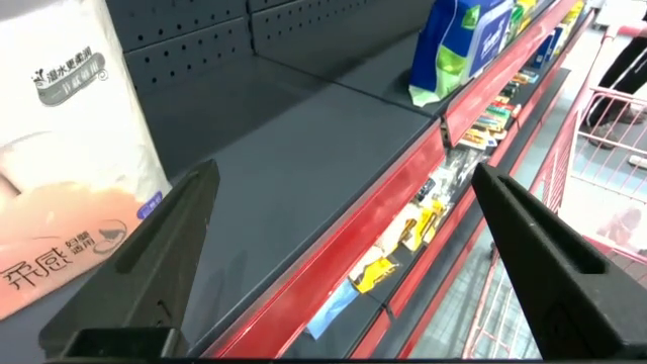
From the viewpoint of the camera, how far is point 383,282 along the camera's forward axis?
0.688 m

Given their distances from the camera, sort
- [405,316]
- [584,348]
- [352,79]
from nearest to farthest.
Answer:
1. [584,348]
2. [352,79]
3. [405,316]

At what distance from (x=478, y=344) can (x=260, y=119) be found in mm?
1066

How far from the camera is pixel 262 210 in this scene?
10.63 inches

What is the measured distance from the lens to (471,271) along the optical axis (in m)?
1.260

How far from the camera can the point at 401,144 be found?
0.332 metres

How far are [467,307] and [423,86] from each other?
3.334 ft

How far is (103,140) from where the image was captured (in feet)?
0.644

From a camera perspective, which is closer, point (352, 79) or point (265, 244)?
point (265, 244)

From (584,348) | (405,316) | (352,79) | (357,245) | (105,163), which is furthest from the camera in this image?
(405,316)

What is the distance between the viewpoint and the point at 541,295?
89 millimetres

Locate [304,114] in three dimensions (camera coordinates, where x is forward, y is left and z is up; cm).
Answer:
(37.8, 1.9, 8.2)

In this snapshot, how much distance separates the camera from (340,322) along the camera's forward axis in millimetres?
626

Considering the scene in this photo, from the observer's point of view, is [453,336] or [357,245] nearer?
[357,245]

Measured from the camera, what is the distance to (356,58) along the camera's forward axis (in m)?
0.488

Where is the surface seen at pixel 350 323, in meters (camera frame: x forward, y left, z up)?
(0.628, -0.055, -0.256)

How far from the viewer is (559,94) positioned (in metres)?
2.044

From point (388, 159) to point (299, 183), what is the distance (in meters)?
0.088

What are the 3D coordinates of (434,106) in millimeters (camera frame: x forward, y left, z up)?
(376, -128, 91)

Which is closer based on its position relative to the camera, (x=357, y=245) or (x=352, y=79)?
(x=357, y=245)

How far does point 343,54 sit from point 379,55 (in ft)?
0.179

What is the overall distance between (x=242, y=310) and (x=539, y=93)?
5.099ft

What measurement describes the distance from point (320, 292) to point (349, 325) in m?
0.422
